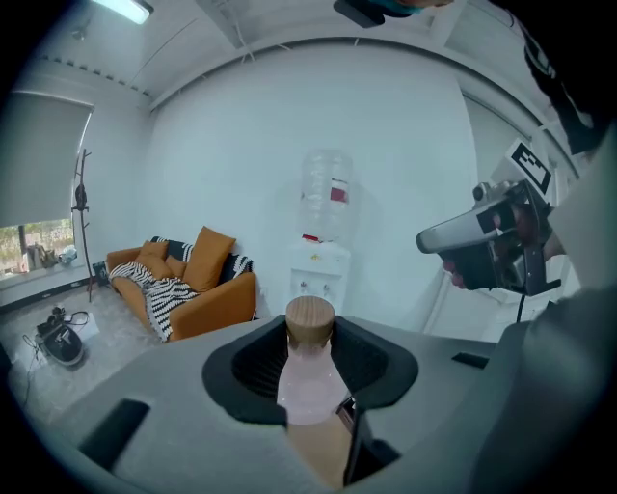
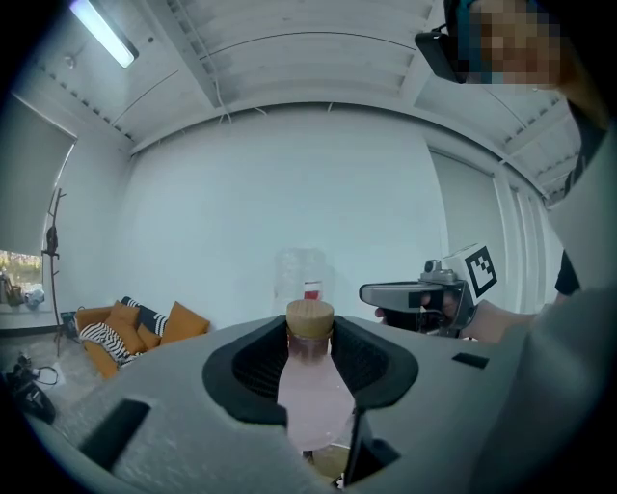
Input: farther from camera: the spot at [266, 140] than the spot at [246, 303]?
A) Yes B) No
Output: A) Yes
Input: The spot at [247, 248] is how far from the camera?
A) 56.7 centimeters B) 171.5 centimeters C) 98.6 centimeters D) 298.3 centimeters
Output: C) 98.6 centimeters
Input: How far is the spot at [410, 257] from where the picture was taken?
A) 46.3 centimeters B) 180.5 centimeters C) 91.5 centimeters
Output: C) 91.5 centimeters
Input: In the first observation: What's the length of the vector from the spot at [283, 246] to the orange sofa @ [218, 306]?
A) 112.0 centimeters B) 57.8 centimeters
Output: B) 57.8 centimeters
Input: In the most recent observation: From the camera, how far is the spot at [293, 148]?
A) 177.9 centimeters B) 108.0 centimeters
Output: B) 108.0 centimeters
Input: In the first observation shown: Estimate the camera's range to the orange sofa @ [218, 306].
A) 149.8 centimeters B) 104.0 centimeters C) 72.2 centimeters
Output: C) 72.2 centimeters
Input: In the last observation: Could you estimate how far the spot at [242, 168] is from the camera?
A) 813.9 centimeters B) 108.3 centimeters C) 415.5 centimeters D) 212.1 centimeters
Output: B) 108.3 centimeters
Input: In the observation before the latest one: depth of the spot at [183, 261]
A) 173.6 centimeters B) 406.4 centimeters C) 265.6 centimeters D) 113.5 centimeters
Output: D) 113.5 centimeters
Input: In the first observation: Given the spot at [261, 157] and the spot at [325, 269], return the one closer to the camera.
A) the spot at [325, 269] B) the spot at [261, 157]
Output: A) the spot at [325, 269]
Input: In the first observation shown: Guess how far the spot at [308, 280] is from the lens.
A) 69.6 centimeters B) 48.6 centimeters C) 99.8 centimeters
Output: A) 69.6 centimeters
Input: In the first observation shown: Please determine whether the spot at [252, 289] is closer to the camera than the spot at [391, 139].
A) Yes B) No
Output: B) No
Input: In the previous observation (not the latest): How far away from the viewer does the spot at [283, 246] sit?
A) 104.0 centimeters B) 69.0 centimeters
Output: A) 104.0 centimeters
